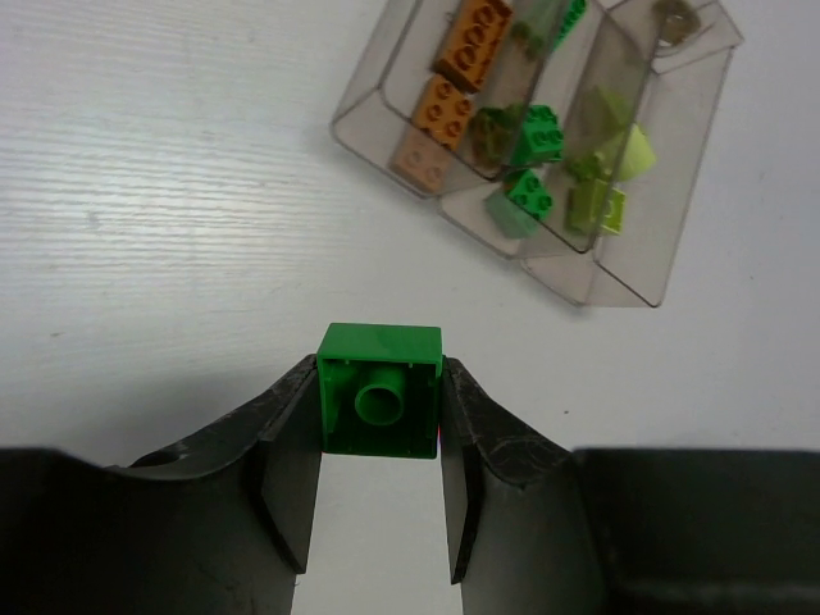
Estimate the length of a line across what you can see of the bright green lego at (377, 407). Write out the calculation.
Real span ≈ 3.5 cm
Edge pixels: (375, 454), (381, 325)
Span in the image = √((381 - 375)² + (454 - 325)²) = 129 px
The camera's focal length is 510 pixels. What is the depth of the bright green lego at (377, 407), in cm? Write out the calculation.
Depth = focal length · real span / span in the image = 510 · 3.5 / 129 = 13.8 cm
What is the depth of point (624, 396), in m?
0.41
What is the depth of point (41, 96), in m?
0.21
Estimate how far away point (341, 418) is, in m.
0.14
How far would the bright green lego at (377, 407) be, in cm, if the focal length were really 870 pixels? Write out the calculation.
Depth = focal length · real span / span in the image = 870 · 3.5 / 129 = 23.6 cm
